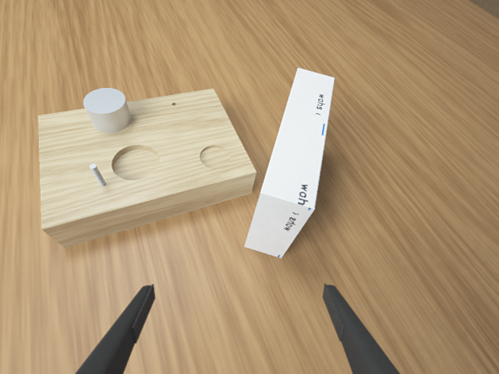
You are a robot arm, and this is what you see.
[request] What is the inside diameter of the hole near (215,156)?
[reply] Approx. 1.3in
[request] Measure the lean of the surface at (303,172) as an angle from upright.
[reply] Approx. 90 degrees
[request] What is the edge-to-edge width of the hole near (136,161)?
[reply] Approx. 1.8in
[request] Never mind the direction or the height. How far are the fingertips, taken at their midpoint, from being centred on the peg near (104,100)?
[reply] Approx. 9.4in
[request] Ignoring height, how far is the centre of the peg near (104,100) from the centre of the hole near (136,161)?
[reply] Approx. 2.6in
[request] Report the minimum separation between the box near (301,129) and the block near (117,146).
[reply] Approx. 0.4in
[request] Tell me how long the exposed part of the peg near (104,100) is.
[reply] Approx. 1.0in
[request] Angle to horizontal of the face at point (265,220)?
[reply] Approx. 90 degrees
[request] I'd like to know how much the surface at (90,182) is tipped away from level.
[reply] Approx. 0 degrees
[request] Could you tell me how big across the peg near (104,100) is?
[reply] Approx. 1.5in
